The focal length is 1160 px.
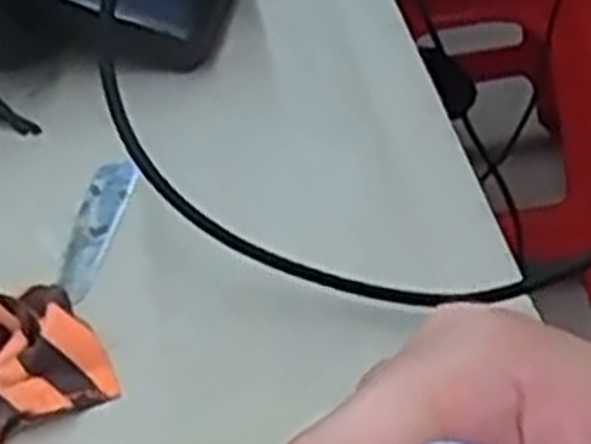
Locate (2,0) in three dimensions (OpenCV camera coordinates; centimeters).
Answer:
(-13.7, -10.3, 57.6)

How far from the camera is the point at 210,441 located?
41.0 cm

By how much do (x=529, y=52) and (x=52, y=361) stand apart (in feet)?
4.13

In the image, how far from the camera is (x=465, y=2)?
1.07m

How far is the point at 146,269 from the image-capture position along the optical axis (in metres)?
0.50

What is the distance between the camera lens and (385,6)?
2.018 feet

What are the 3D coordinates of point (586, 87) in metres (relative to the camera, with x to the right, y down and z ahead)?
(0.310, -0.144, 1.220)

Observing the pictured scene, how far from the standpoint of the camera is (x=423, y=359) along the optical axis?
0.19 meters

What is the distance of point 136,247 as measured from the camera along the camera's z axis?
50.7 cm

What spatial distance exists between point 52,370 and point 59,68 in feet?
0.66

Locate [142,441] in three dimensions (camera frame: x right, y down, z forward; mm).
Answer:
(-54, 78, 417)

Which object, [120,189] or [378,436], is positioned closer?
[378,436]

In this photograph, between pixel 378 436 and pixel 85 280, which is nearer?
pixel 378 436

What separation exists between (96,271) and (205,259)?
47 millimetres

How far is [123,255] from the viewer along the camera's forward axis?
1.654 feet

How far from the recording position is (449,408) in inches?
7.13

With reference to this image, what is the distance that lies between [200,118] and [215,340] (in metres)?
0.19

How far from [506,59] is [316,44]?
1036 mm

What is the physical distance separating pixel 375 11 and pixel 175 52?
0.10 meters

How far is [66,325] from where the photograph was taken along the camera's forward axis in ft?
1.48

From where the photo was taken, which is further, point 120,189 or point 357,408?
point 120,189
